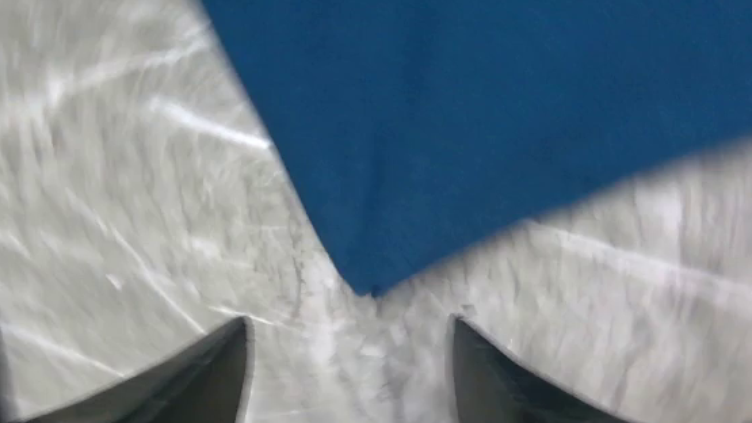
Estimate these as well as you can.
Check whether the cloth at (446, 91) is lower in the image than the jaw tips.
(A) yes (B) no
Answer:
B
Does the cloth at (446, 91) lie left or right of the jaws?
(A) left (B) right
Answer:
B
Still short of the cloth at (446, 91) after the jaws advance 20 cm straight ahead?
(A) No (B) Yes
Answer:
A
